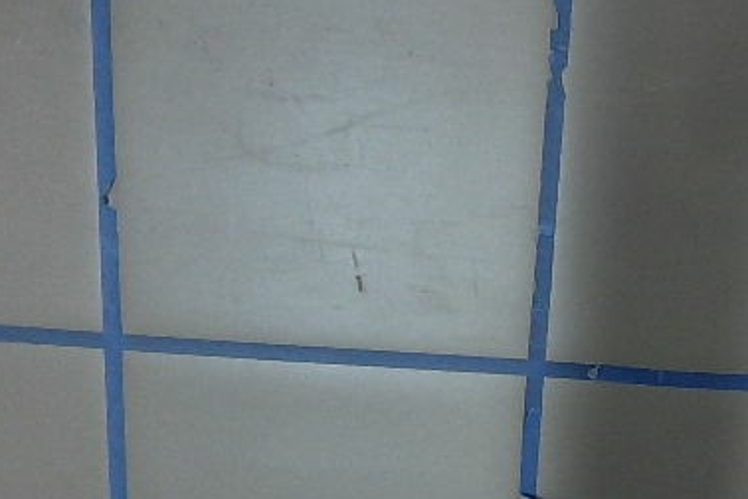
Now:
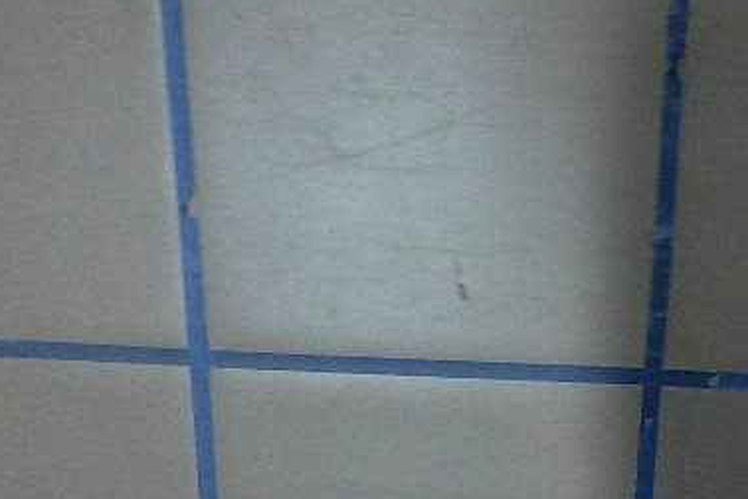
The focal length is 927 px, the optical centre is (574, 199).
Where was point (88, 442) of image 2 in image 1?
[5, 420]
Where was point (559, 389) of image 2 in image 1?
[451, 377]
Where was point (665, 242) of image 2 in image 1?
[548, 241]
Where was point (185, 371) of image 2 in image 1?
[99, 353]
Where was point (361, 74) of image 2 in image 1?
[270, 77]
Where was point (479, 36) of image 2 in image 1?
[379, 45]
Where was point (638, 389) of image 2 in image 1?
[521, 379]
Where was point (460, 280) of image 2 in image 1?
[359, 271]
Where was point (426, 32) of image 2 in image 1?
[330, 41]
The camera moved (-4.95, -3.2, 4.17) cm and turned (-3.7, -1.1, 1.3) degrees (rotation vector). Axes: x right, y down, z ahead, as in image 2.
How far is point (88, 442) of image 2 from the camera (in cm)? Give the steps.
In image 1: (5, 420)
Lens distortion: small
With the camera's turn undone = (5, 420) rotated by (3.7, 1.1, -1.3) degrees = (41, 368)
Parallax in y = 368 - 442 = -74 px
Pixels from centre = 368 - 199 = 169 px
Depth = (focal length * move down - pixels from centre * move ahead) / parallax = (927 * (-3.2) - 169 * 4.17) / (-74) = (-2966.4 - 704.73) / (-74) = -3671.13 / (-74) = 49.6 cm
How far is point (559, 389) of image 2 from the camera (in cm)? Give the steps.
In image 1: (451, 377)
Lens distortion: small
With the camera's turn undone = (451, 377) rotated by (3.7, 1.1, -1.3) degrees = (474, 318)
Parallax in x = 474 - 559 = -85 px
Pixels from centre = 474 - 574 = -100 px
Depth = (focal length * move right - pixels from centre * move ahead) / parallax = (927 * (-4.95) - (-100) * 4.17) / (-85) = (-4588.65 - (-417)) / (-85) = -4171.65 / (-85) = 49.1 cm
